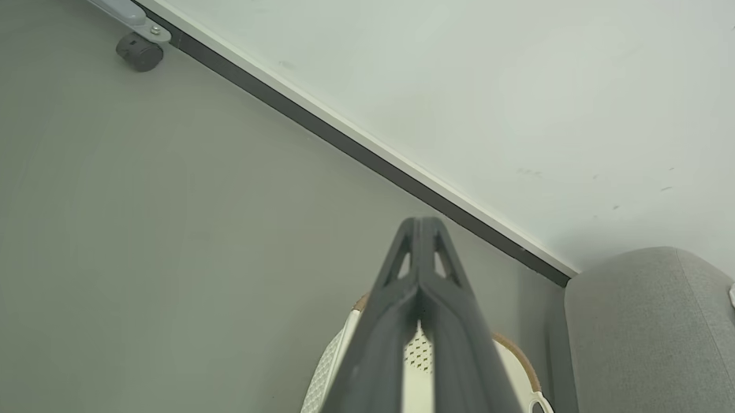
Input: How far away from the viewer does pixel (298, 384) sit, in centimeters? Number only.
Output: 50.8
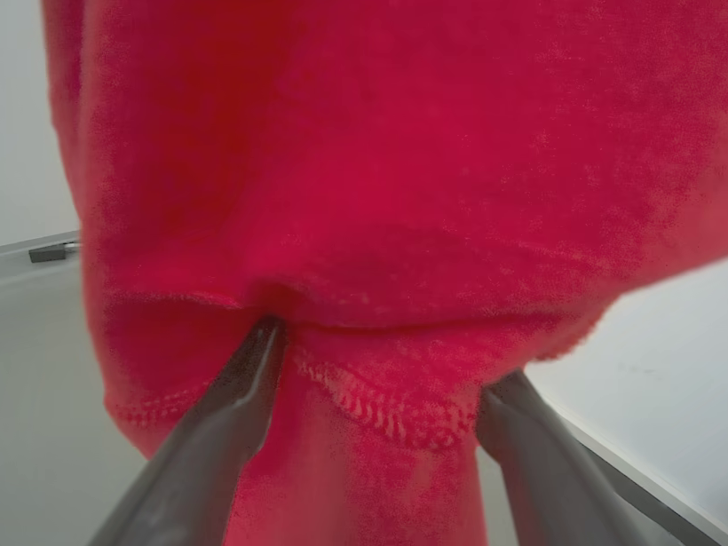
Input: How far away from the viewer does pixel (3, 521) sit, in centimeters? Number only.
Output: 42.1
